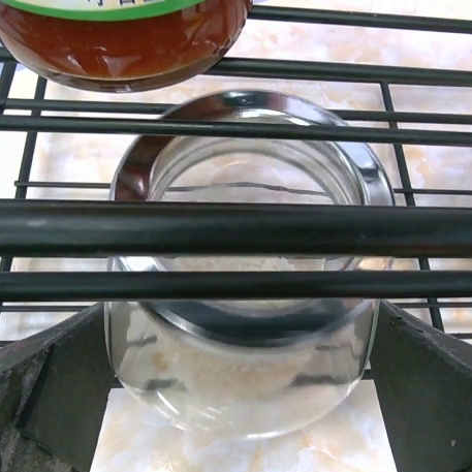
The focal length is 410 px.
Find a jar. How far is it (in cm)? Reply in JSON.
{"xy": [97, 45], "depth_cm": 6.4}
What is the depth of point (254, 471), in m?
0.18
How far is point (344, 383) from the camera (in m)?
0.13
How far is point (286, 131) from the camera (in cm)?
10.1
